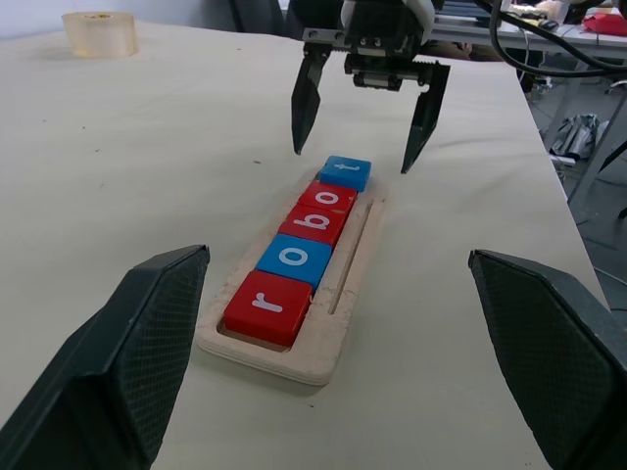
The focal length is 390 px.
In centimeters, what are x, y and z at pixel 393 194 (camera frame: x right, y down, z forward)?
(5.3, -2.8, 25.6)

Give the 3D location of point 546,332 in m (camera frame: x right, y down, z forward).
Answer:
(0.043, 0.018, 0.071)

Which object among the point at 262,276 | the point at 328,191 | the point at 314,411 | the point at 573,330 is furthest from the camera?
the point at 328,191

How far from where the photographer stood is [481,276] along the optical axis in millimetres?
99

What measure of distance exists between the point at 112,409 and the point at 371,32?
0.800 feet

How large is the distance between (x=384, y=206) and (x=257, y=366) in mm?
130

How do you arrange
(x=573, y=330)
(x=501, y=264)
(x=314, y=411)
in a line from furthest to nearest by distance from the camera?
(x=314, y=411) → (x=501, y=264) → (x=573, y=330)

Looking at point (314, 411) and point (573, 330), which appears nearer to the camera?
point (573, 330)

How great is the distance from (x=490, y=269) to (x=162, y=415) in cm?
7.9

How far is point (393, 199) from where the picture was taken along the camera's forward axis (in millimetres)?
252

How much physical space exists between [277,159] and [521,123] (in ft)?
0.881

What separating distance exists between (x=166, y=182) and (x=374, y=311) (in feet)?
0.540

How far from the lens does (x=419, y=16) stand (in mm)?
238

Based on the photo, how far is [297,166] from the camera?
276mm

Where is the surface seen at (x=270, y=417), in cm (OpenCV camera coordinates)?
(-1.4, 6.1, 13.0)

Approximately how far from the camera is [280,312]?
0.153 meters

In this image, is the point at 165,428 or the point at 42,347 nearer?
the point at 165,428

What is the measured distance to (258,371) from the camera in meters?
0.145

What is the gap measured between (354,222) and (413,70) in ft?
0.396

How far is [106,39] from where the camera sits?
50.4 centimetres

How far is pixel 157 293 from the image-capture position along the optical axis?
0.069 metres

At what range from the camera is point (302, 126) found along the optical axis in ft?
0.923

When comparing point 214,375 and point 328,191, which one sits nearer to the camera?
point 214,375
